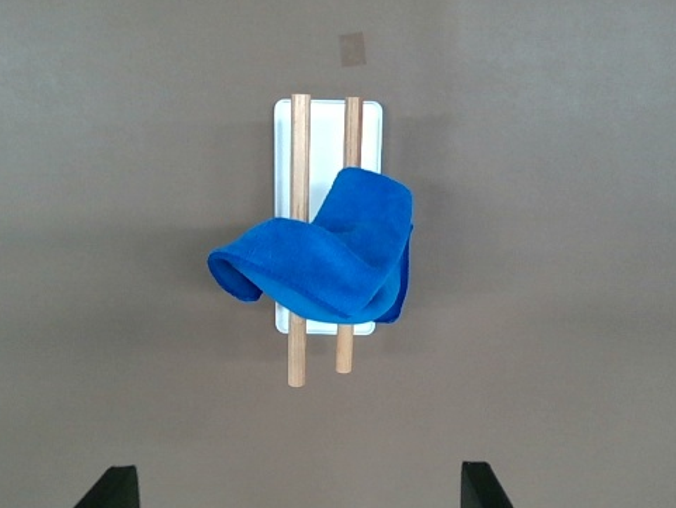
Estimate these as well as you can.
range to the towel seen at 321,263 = 388 millimetres
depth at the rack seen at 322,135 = 540 millimetres
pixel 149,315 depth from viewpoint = 586 millimetres
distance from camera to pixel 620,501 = 635 millimetres
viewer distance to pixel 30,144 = 547 millimetres
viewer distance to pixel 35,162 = 551 millimetres
